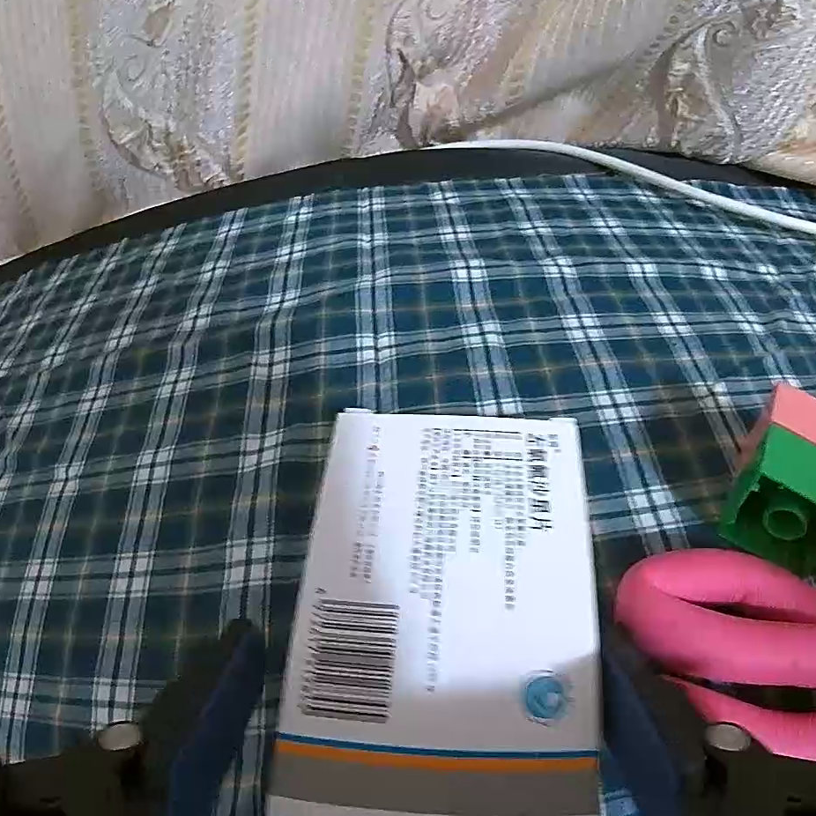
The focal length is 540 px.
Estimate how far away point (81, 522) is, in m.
0.15
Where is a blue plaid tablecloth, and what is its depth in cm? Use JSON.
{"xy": [69, 521], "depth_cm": 15.3}
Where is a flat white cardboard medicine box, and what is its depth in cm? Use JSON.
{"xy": [442, 634], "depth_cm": 10.7}
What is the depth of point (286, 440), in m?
0.17
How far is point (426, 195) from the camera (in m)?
0.26
